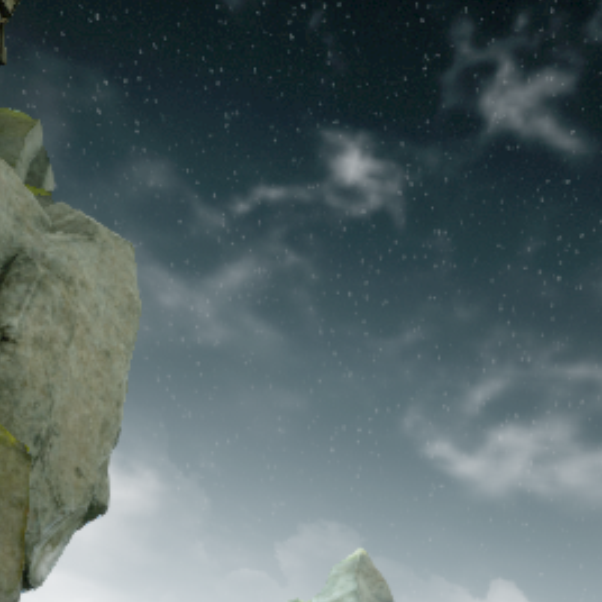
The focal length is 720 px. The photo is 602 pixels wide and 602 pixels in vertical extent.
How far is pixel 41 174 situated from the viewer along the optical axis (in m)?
28.4

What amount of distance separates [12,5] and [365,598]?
174 ft

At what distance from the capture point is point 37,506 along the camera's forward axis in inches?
627

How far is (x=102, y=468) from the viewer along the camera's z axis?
20669 millimetres

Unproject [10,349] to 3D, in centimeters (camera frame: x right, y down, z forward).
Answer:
(-687, 118, 1625)

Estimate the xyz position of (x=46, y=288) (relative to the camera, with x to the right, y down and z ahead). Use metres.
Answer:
(-6.43, -0.23, 17.66)

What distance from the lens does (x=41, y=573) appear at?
17141mm

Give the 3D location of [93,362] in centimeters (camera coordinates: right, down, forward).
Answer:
(-575, 176, 1917)

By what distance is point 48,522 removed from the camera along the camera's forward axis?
1621 centimetres

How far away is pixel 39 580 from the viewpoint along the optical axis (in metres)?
17.1

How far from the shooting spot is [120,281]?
21467 millimetres

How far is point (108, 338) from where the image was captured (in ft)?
66.2

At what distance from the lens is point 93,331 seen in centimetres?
1950
